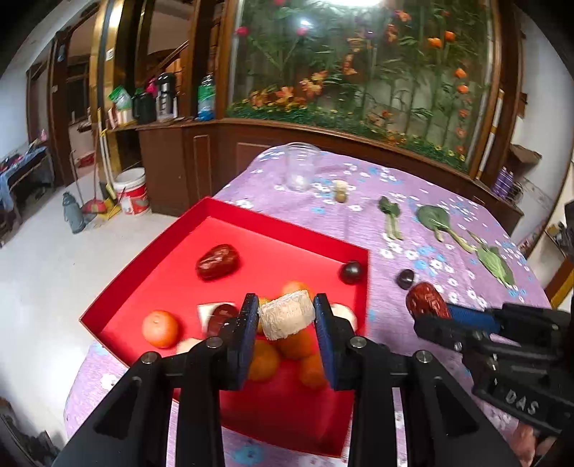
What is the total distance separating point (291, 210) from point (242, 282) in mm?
181

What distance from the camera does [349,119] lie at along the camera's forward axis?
1195mm

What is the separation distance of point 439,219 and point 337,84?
3.620 feet

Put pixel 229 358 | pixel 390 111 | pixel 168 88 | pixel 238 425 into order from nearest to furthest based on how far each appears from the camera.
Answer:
pixel 229 358
pixel 238 425
pixel 390 111
pixel 168 88

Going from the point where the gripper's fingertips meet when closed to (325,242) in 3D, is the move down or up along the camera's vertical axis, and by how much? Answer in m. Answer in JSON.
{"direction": "up", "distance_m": 0.035}

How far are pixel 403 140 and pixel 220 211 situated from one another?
136.1 centimetres

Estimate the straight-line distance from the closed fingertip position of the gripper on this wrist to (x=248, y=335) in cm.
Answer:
4.5

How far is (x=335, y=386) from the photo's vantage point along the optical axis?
0.223 feet

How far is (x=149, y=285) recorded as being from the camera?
20.4 centimetres

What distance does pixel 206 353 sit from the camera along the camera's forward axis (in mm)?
71

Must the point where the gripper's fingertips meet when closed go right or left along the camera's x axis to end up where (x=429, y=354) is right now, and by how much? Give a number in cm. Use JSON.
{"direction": "right", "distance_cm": 5.6}

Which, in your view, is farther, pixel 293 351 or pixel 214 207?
pixel 214 207

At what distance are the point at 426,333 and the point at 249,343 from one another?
0.367 ft

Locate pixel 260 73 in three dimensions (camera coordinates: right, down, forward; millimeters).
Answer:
(-160, -1064, 1089)

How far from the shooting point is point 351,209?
40.8 cm

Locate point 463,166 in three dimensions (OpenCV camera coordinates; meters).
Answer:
(1.256, -0.538, 1.117)

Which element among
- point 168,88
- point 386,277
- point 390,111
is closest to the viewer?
point 386,277

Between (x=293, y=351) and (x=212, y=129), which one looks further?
(x=212, y=129)

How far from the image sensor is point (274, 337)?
0.107 metres

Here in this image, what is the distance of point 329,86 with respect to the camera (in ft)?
3.508

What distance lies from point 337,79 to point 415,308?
54.04 inches

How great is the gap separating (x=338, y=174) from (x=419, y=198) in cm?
24.3

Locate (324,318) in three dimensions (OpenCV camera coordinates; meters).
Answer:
(0.018, 0.035, 0.097)

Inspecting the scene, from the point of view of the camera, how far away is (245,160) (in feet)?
4.586

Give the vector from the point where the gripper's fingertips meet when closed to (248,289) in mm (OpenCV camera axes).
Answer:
(-41, 16, 100)

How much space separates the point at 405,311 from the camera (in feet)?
0.769

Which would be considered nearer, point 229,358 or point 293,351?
point 229,358
